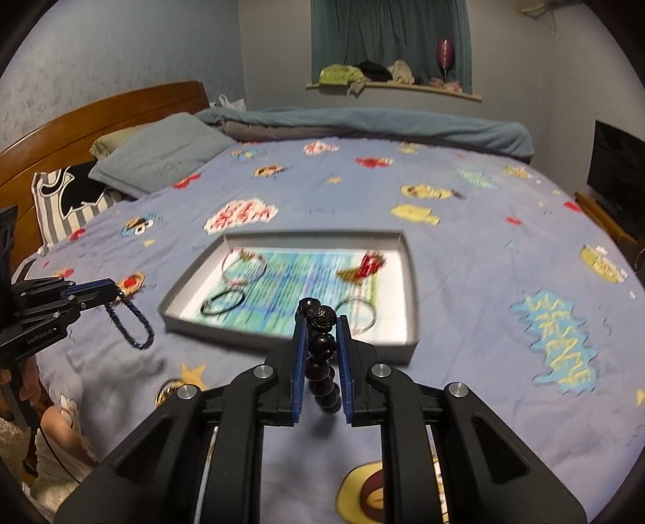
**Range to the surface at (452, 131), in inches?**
It's about 35.4 inches away.

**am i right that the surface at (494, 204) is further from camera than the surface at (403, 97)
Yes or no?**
no

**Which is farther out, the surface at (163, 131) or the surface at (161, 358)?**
The surface at (163, 131) is farther.

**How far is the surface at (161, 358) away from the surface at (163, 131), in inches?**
Roughly 44.7 inches.

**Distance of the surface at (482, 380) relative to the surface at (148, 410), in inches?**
The distance is about 13.6 inches.

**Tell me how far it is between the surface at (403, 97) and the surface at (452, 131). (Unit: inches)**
approx 48.4 inches

